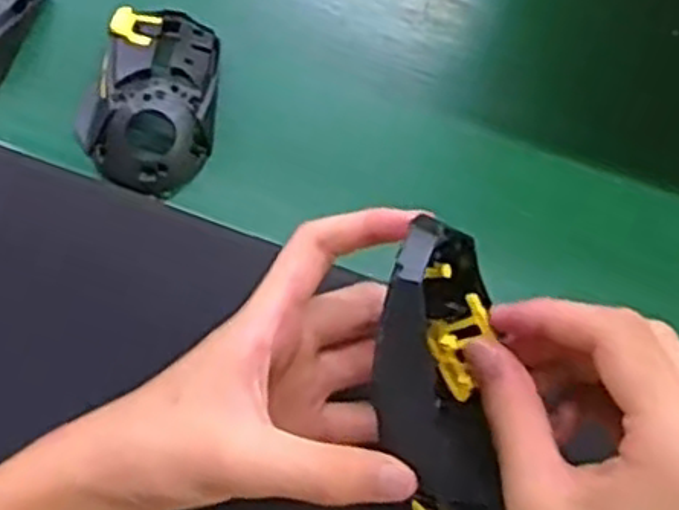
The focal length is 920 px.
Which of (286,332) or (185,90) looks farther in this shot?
(185,90)

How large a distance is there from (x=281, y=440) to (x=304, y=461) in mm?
11

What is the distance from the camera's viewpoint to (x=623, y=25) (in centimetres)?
62.9

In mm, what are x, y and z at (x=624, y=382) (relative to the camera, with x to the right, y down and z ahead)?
(91, 41, 313)

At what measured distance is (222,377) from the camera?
0.338 metres

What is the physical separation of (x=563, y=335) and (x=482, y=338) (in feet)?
0.116

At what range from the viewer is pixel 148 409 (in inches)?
13.48

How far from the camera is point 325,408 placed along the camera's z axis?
1.273 ft

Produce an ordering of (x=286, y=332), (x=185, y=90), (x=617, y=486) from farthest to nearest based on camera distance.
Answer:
1. (x=185, y=90)
2. (x=286, y=332)
3. (x=617, y=486)

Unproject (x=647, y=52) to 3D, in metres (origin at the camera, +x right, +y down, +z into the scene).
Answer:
(0.198, -0.132, 0.621)

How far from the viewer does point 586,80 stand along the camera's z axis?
635 millimetres

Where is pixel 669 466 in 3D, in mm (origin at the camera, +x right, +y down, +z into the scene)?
(99, 64, 297)

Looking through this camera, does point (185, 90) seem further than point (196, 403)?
Yes

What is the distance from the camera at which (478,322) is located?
14.08 inches

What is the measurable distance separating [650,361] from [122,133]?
0.282m

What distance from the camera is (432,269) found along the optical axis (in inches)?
14.11

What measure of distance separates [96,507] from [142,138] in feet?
0.660

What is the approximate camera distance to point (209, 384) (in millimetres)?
339

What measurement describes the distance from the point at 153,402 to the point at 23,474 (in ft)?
0.186

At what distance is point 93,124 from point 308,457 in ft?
0.827

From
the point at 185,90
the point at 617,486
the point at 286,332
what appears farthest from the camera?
the point at 185,90

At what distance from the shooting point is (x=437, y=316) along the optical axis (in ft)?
1.197

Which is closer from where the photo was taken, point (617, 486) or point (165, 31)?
point (617, 486)
